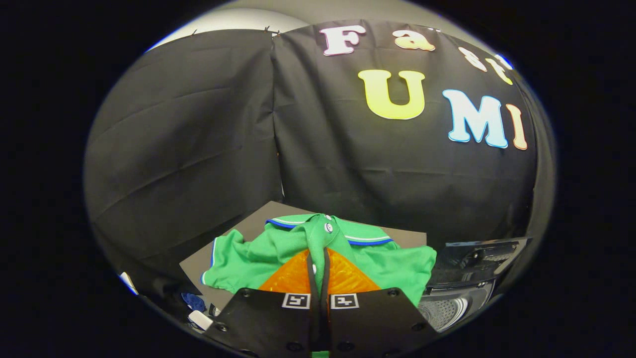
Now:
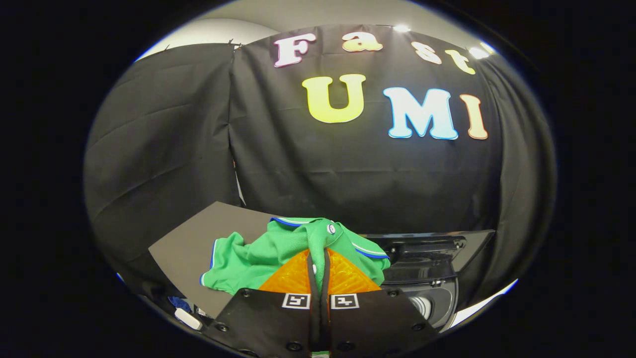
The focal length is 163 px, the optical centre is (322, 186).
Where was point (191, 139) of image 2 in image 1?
[229, 126]
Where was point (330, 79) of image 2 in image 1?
[388, 73]
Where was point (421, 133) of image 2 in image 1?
[478, 139]
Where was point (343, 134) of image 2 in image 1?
[403, 132]
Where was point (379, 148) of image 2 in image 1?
[438, 150]
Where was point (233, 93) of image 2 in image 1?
[278, 79]
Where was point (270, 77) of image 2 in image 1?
[320, 65]
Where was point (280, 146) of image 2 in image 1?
[334, 140]
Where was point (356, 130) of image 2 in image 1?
[415, 129]
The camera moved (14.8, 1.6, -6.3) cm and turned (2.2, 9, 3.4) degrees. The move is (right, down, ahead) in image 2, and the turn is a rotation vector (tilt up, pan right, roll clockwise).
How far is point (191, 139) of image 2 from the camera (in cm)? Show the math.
Match in image 1: (229, 126)
Lens distortion: too large to triangulate
Estimated depth ≈ 57.6 cm
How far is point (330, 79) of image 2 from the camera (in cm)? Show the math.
Match in image 1: (388, 73)
Lens distortion: too large to triangulate
Estimated depth ≈ 67.0 cm
